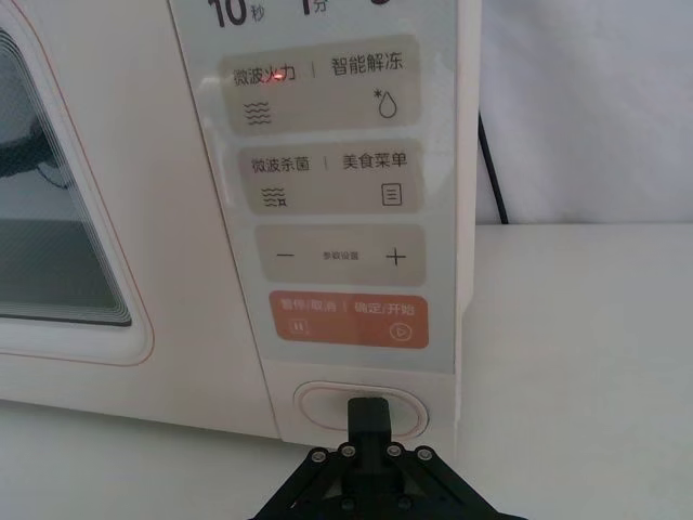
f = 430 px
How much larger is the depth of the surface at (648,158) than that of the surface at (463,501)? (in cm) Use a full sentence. From the viewpoint, the surface at (648,158) is farther than the surface at (463,501) by approximately 24.6 centimetres.
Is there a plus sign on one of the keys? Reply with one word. Yes
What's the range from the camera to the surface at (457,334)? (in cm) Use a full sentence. Along the camera's viewing axis, the surface at (457,334) is 14.9 centimetres out.
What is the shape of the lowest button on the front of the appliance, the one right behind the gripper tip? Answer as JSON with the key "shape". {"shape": "pill"}
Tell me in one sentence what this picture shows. A black gripper is in front of the lower part of a pale microwave's control panel, which has Chinese labels, on a white surface.
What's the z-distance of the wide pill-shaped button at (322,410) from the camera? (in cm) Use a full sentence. The wide pill-shaped button at (322,410) is at a depth of 18.1 centimetres.
